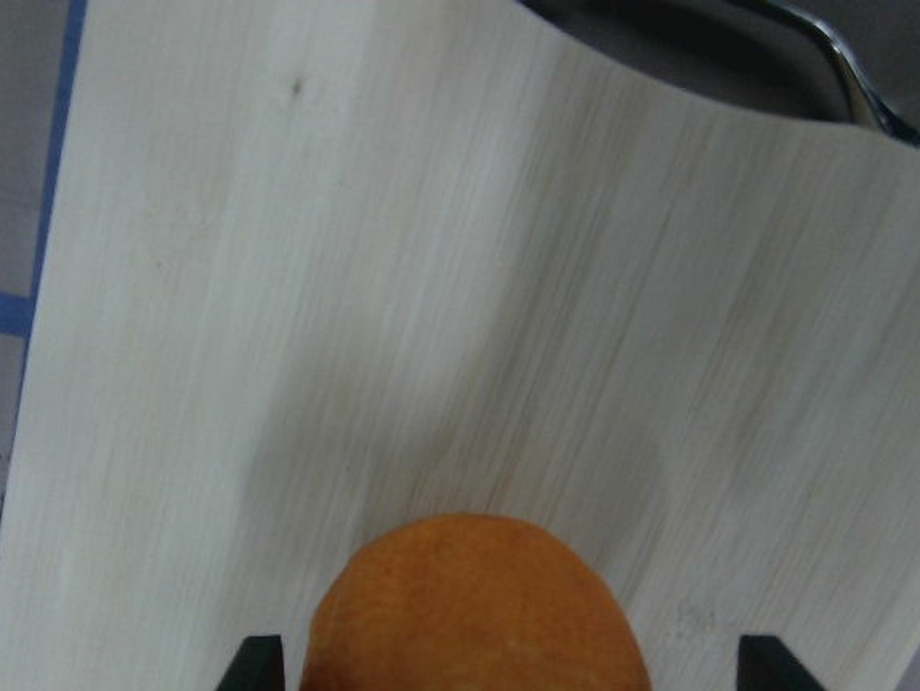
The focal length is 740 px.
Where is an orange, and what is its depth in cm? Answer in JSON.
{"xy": [468, 645], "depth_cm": 12.6}
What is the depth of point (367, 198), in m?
0.161
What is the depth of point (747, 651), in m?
0.140
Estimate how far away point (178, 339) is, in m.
0.167
